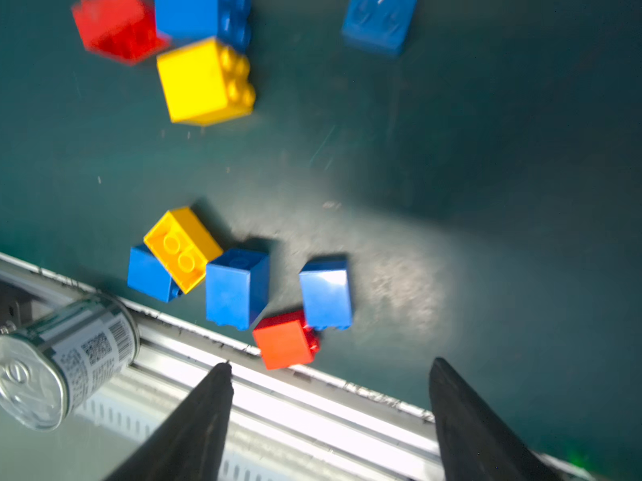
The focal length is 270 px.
Would the blue lego located at x=150, y=279 need to be nudged right or left to be horizontally centred in the image?
Right.
Image-frame direction for moving the small blue square brick located at x=238, y=273 into line with the gripper: left or right?
Right.
In reach or out of reach: with a 40 centimetres straight-line reach from the fingertips, is the yellow brick located at x=203, y=71 within reach?
Yes.
For reaching the blue lego located at x=150, y=279, does the yellow brick located at x=203, y=71 go up or down in the picture?
Down.
